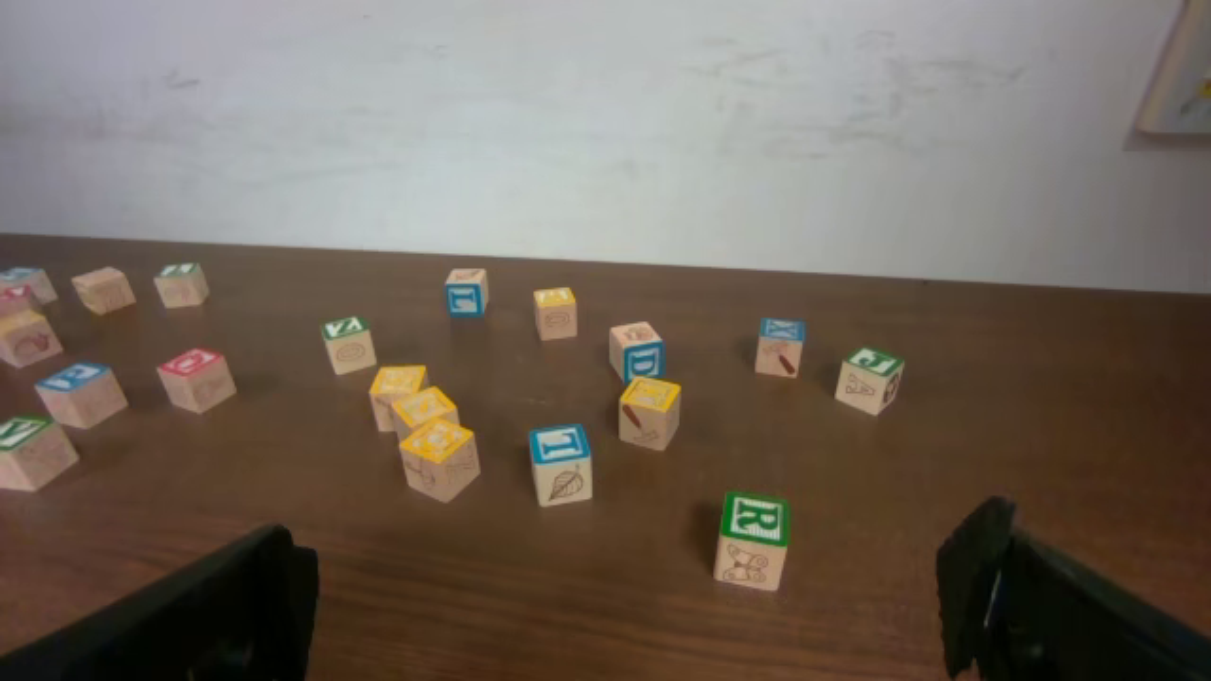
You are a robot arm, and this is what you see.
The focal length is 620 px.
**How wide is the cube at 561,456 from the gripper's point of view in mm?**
Just about 32 mm.

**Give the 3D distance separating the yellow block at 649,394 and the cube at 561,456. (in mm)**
About 77 mm.

